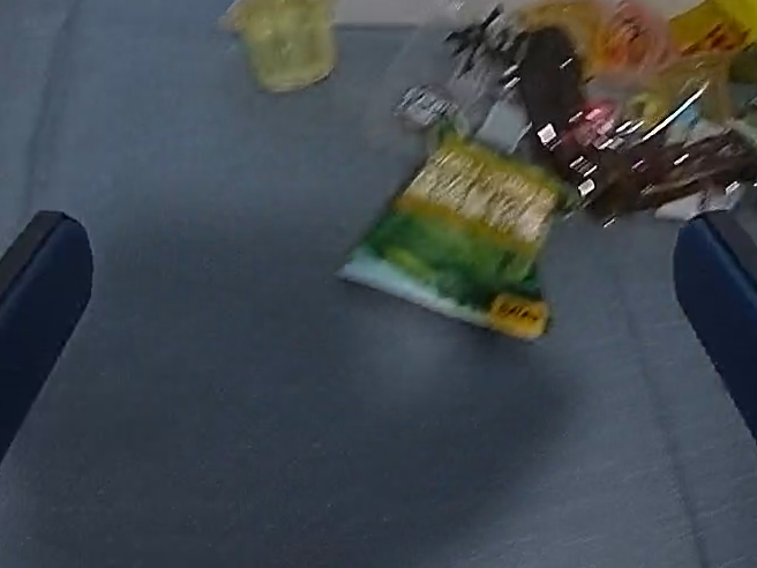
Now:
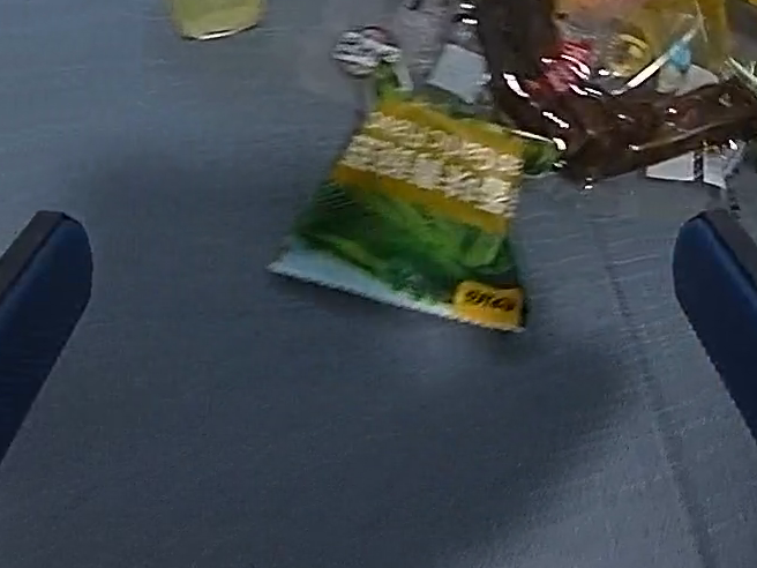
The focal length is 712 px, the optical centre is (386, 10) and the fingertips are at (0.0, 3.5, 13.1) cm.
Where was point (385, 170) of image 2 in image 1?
[441, 200]
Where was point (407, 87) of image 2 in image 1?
[464, 133]
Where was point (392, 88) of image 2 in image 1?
[451, 134]
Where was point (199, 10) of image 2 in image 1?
[276, 66]
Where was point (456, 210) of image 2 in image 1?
[496, 237]
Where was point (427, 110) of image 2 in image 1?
[479, 152]
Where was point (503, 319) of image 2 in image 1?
[530, 327]
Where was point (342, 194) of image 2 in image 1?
[404, 218]
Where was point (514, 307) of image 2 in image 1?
[540, 318]
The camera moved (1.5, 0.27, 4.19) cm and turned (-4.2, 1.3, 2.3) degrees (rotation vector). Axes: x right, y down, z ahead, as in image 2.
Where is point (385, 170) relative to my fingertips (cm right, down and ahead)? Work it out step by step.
In image 1: (441, 200)
Lens distortion: small
Corrected for the turn = (441, 200) rotated by (4.2, -1.3, -2.3) degrees = (430, 143)
Parallax in x = 430 − 385 = 45 px
Pixels from centre = 430 − 386 = 44 px
Depth = (focal length × move right − pixels from centre × move ahead) / parallax = (712 × 1.5 − 44 × 4.19) / 45 = (1068 − 184.36) / 45 = 883.64 / 45 = 19.6 cm
Right of the camera = (x − centre x) × depth / focal length = (385 − 386) × 19.6 / 712 = 0.0 cm
Down from the camera = (y − centre y) × depth / focal length = (170 − 10) × 19.6 / 712 = 4.4 cm
Offset = (right, down, depth) − fingertips = (0.0, 4.4, 19.6) − (0.0, 3.5, 13.1) = (0.0, 0.9, 6.5) cm
Between the fingers? no
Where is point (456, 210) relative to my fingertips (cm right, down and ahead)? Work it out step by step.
In image 1: (496, 237)
Lens distortion: too large to triangulate
Depth ≈ 18.5 cm
Right of the camera ≈ 1.9 cm
Down from the camera ≈ 5.4 cm
Offset = (right, down, depth) − fingertips = (1.9, 5.4, 18.5) − (0.0, 3.5, 13.1) = (1.9, 1.9, 5.4) cm
Between the fingers? no
